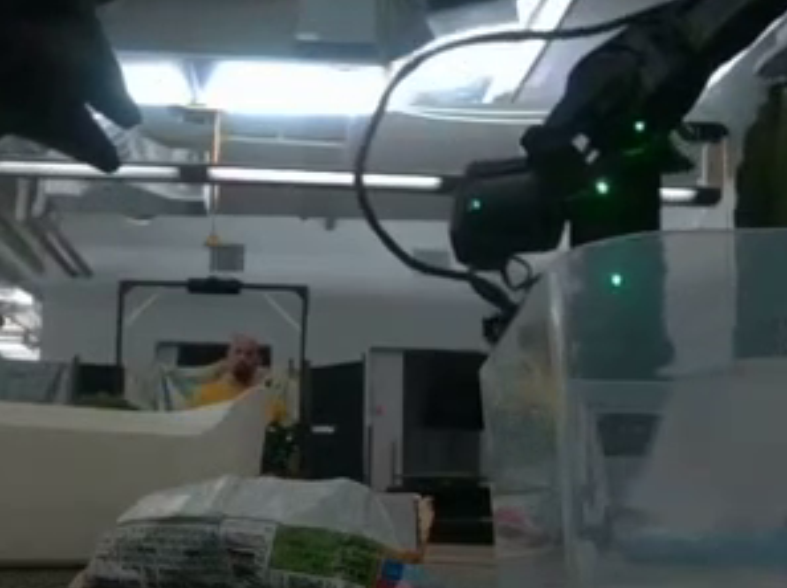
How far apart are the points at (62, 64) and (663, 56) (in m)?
0.361
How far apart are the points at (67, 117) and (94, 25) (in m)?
0.063
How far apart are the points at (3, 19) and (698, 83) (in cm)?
42.1
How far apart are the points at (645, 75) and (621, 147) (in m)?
0.051
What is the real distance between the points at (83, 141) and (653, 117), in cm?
35.6
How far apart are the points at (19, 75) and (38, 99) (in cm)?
1.9
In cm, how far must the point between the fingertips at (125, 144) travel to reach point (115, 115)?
2.7
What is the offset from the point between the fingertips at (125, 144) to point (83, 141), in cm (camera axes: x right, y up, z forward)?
-2.6, 0.6, 1.6
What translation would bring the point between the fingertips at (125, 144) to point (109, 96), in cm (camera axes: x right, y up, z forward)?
-0.3, 1.5, -2.7
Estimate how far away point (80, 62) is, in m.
0.417
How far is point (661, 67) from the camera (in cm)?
52.8
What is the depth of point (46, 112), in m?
0.468
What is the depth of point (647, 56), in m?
0.534
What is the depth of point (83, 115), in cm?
47.4
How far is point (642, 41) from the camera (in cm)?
53.7
